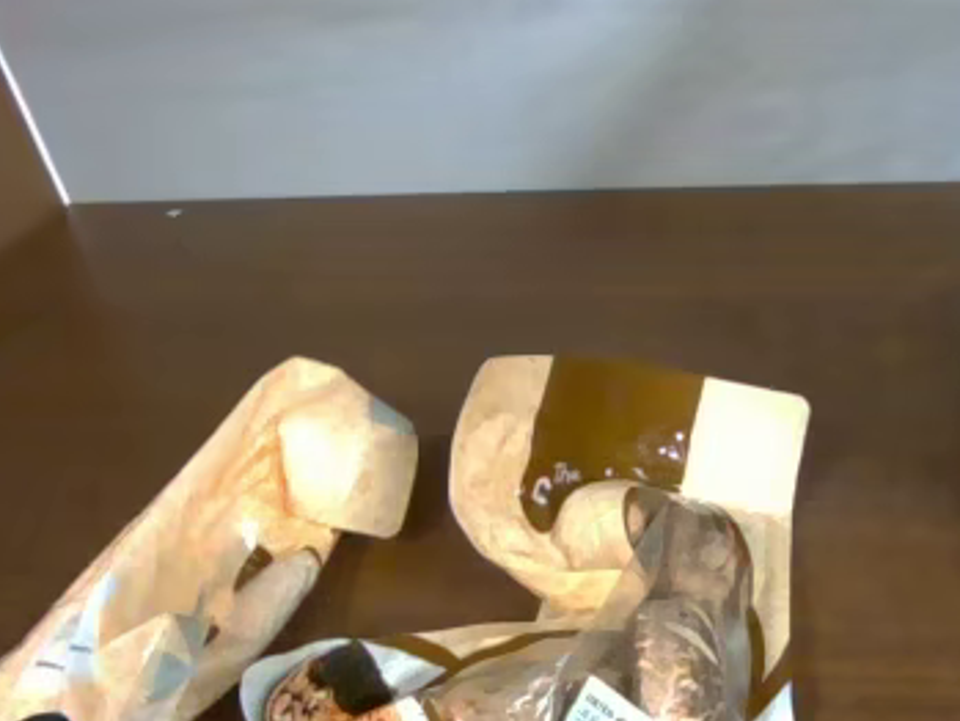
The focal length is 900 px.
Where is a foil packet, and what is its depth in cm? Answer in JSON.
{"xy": [149, 642], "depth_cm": 24.5}
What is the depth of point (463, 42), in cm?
57.3
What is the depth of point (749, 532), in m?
0.319
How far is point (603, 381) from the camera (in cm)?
32.0
